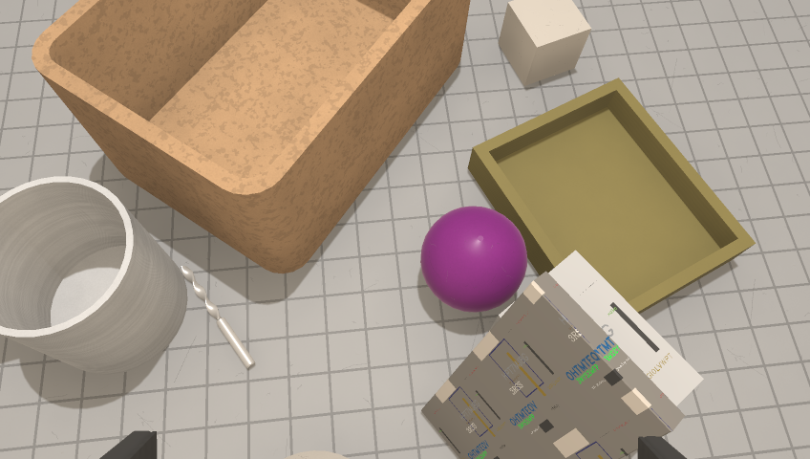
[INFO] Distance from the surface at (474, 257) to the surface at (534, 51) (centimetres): 15.3
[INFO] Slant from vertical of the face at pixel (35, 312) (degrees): 0
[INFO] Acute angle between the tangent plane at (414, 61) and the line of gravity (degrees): 0
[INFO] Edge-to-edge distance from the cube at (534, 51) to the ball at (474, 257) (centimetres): 11.3
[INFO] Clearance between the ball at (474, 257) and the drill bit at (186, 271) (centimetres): 10.1
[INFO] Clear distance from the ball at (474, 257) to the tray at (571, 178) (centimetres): 0.9
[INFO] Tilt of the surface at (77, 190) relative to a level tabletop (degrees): 90
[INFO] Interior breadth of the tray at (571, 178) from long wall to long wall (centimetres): 9.3
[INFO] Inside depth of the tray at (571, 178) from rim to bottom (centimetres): 1.8
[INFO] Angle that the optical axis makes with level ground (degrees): 66
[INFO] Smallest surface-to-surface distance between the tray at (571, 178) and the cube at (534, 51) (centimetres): 3.2
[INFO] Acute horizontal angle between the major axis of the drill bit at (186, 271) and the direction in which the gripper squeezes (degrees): 51
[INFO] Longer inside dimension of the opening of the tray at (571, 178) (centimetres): 11.3
